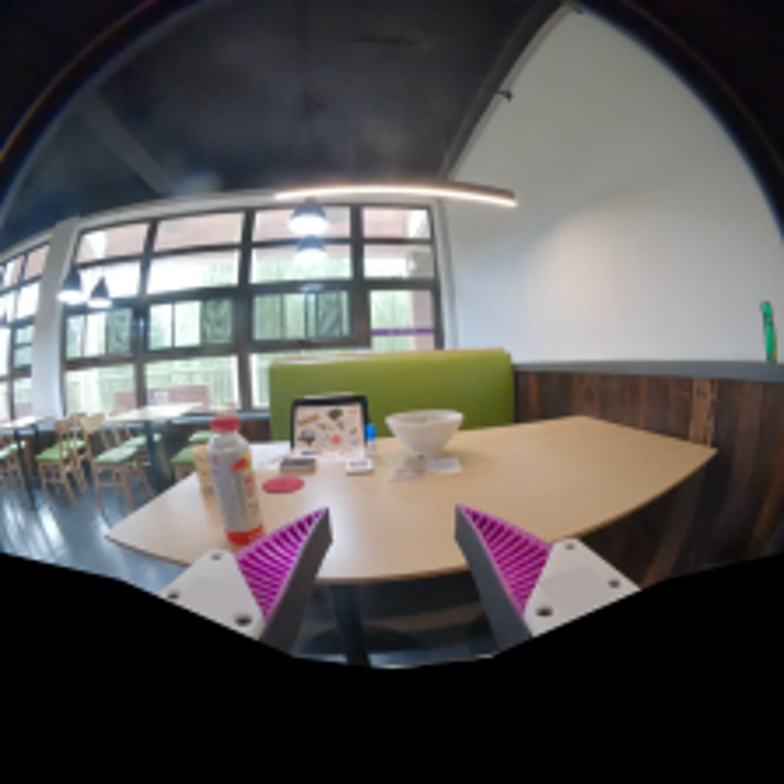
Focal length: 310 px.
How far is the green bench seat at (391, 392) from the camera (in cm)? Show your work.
Real size ≈ 127.6 cm
Edge pixels: (269, 397), (511, 389)
Size in pixels = √((511 − 269)² + (397 − 389)²) = 242 px
Depth = focal length × real size / size in pixels = 310 × 127.6 / 242 = 163.5 cm
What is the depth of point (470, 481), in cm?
56.7
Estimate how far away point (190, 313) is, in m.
2.79
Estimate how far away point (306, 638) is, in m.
0.78
